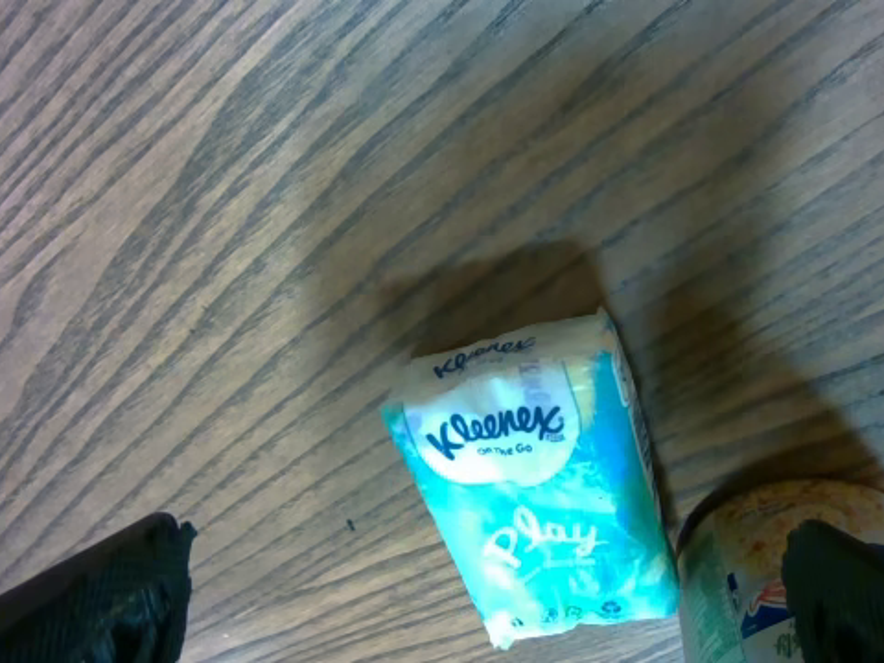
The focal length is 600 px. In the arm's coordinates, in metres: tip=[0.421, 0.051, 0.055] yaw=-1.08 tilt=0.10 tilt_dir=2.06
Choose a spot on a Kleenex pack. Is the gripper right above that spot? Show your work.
Kleenex pack: pixel (512, 417)
Where the gripper would land: (517, 429)
Error right in the picture ≈ -0.001 m
Error up in the picture ≈ 0.003 m
Picture right, in the arm's axes = (cos(yaw), sin(yaw)) = (cos(-1.08), sin(-1.08)) = (0.471, -0.882)
Picture up, in the arm's axes = (-sin(yaw), cos(yaw)) = (0.882, 0.471)
Move = error right × picture right + error up × picture up = -0.001 × (0.471, -0.882) + 0.003 × (0.882, 0.471) = (0.002, 0.002) m
New position = tip + move = (0.421, 0.051) + (0.002, 0.002) = (0.423, 0.053) m
Length of the move = √(0.002² + 0.002²) = 0.003 m
Lined up (within 0.02 m)? 0.003 < 0.02, so yes
